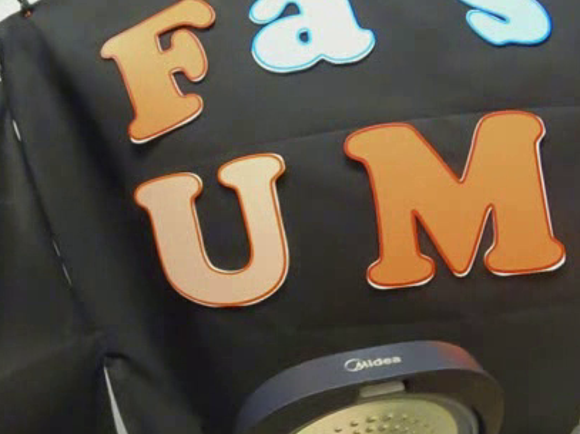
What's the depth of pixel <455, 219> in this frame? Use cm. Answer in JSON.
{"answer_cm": 74.8}
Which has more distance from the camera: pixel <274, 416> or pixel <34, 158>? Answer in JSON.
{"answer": "pixel <34, 158>"}
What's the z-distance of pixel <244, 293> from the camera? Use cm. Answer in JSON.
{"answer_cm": 88.7}
